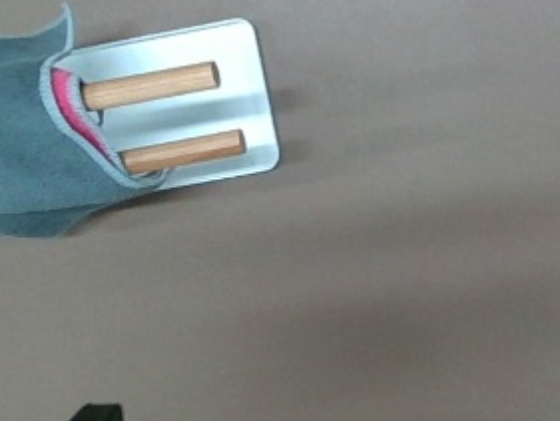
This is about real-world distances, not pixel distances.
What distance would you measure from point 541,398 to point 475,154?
7.24 inches

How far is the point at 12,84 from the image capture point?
16.41 inches

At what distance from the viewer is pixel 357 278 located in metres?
0.556

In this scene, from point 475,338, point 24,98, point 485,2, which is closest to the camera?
point 24,98

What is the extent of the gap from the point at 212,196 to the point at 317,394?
0.162 meters

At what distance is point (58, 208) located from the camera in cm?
47.1

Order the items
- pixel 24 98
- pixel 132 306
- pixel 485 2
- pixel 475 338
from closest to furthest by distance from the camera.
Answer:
pixel 24 98
pixel 485 2
pixel 475 338
pixel 132 306

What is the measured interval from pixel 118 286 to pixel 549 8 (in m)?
0.362

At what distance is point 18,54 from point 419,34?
25.0 cm

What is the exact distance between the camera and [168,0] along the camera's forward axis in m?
0.540

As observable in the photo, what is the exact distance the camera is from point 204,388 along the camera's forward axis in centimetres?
59.2

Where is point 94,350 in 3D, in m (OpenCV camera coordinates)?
(-0.131, 0.099, 0.600)

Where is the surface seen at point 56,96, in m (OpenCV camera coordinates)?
(-0.113, -0.059, 0.415)

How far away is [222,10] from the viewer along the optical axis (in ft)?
1.754

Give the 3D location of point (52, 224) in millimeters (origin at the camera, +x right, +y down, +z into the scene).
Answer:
(-140, 7, 516)

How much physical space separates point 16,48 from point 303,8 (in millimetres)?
181

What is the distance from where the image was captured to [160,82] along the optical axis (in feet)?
1.364

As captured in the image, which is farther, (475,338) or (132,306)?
(132,306)

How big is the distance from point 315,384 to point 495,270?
0.505 ft

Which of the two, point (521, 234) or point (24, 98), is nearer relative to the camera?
point (24, 98)

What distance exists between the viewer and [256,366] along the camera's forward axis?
58.2 centimetres

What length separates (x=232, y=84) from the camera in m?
0.540
